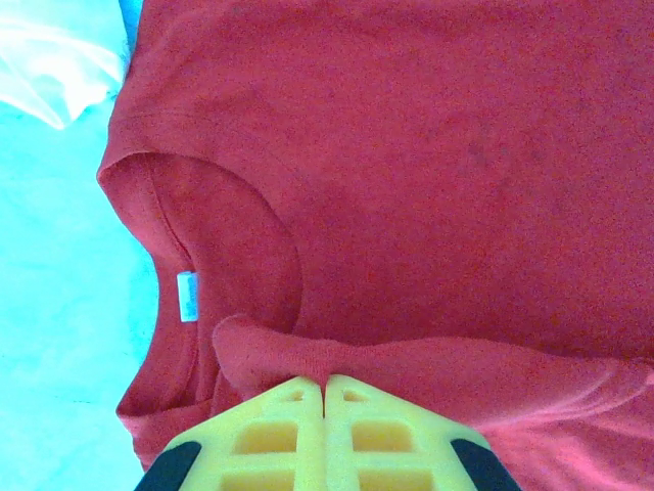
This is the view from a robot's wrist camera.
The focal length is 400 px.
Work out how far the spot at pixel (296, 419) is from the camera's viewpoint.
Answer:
7.0 cm
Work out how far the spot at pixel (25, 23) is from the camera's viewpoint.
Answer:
18.1 cm
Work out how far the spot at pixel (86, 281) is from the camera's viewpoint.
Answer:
23.0 cm
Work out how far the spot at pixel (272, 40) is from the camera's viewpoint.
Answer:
20.3 cm
